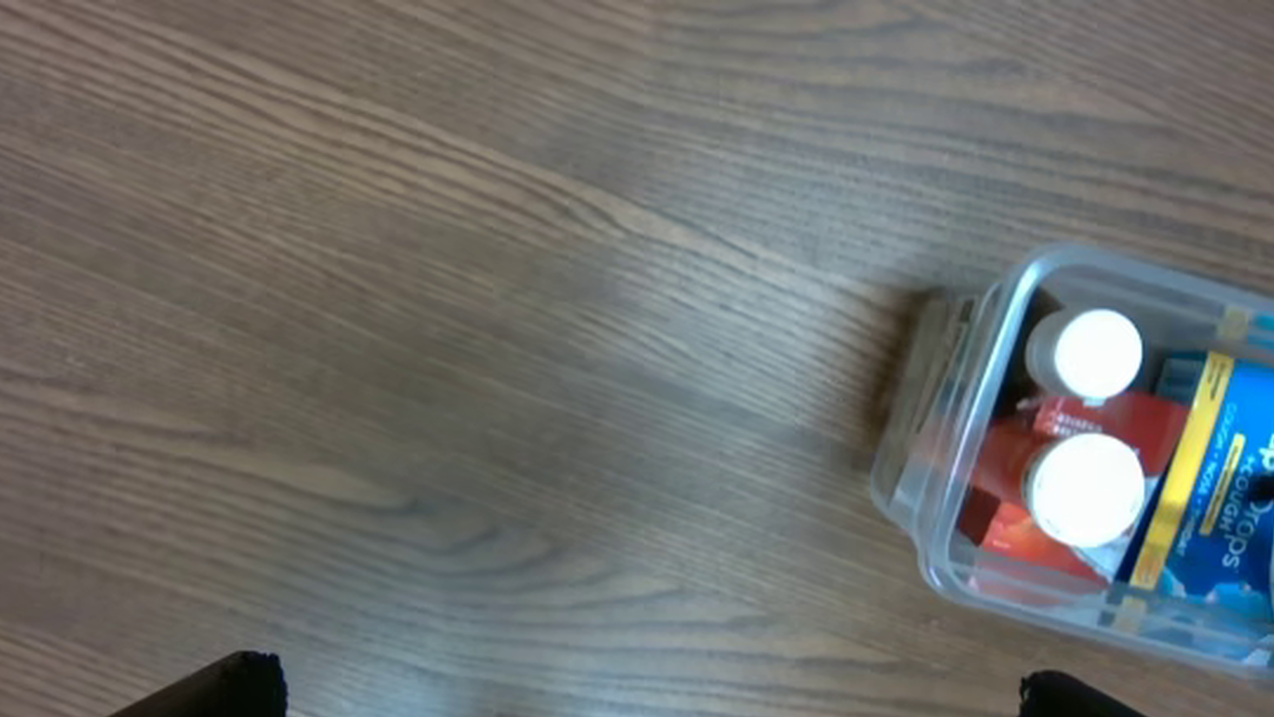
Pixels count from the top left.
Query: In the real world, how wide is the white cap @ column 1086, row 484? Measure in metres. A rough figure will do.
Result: 0.04 m
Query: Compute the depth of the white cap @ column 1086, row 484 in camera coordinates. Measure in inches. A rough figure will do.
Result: 9 in
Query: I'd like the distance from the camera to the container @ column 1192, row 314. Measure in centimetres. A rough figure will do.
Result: 28 cm
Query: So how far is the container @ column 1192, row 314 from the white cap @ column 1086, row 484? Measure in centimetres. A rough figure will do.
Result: 11 cm
